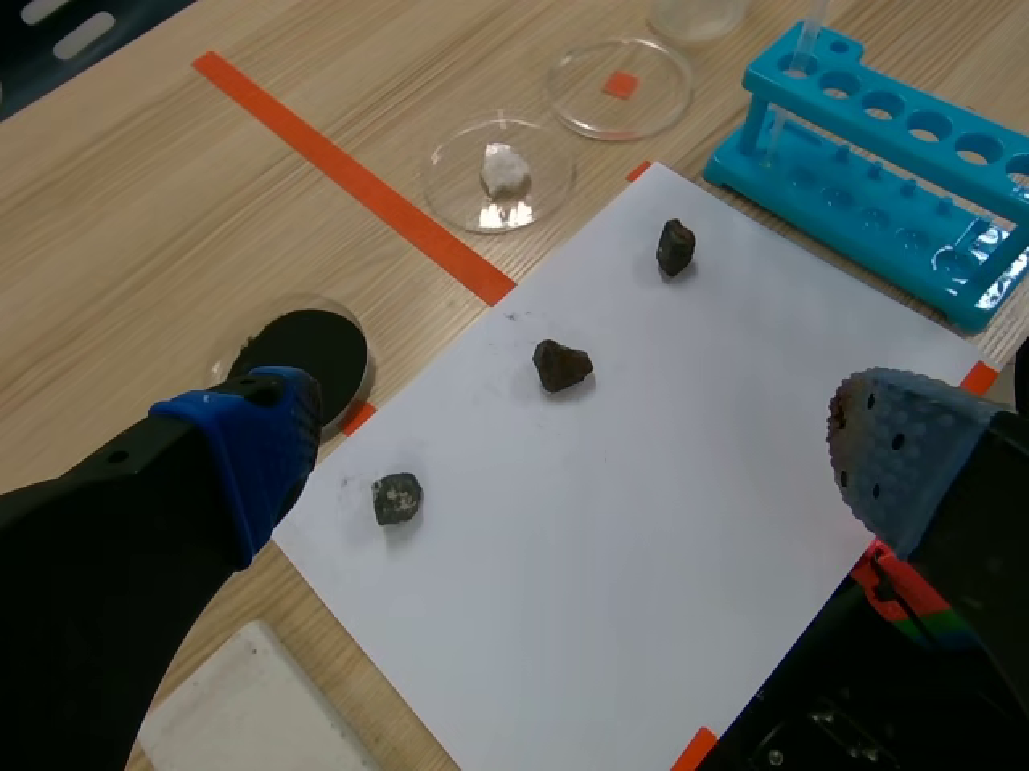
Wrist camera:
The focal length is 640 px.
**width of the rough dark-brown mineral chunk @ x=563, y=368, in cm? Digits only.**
2.5

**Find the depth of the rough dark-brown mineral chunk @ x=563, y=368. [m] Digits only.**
0.300

